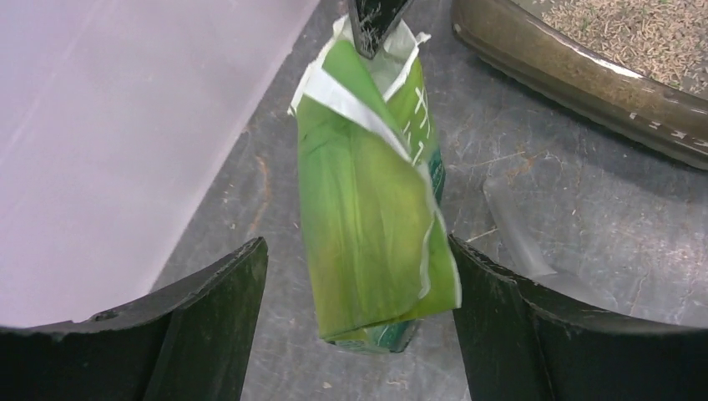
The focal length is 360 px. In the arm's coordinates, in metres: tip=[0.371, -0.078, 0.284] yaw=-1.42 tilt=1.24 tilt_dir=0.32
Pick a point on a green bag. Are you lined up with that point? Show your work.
Green bag: pixel (384, 279)
Where the gripper would land, going straight down: (355, 246)
Error right in the image ≈ 0.020 m
Error up in the image ≈ -0.016 m
Image right, in the arm's axes = (cos(yaw), sin(yaw)) = (cos(-1.42), sin(-1.42)) = (0.150, -0.989)
Image up, in the arm's axes = (-sin(yaw), cos(yaw)) = (0.989, 0.150)
Move = error right · image right + error up · image up = 0.020 · (0.150, -0.989) + (-0.016) · (0.989, 0.150) = (-0.013, -0.022) m
New position = tip + move = (0.371, -0.078) + (-0.013, -0.022) = (0.358, -0.100) m
Length of the move = √((-0.013)² + (-0.022)²) = 0.026 m
Lined up (within 0.02 m)? 0.026 ≥ 0.02, so no
